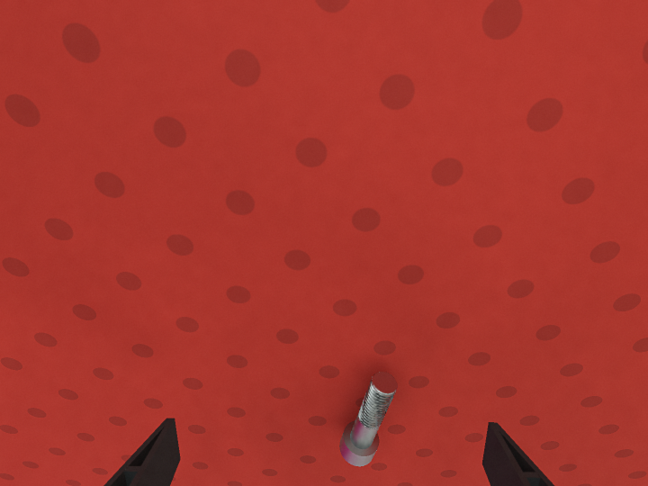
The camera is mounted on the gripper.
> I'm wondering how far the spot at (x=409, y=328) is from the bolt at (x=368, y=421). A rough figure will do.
4 cm
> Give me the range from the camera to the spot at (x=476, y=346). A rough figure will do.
15 cm
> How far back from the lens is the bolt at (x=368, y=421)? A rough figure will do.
16 cm
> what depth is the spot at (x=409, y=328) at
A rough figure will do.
14 cm
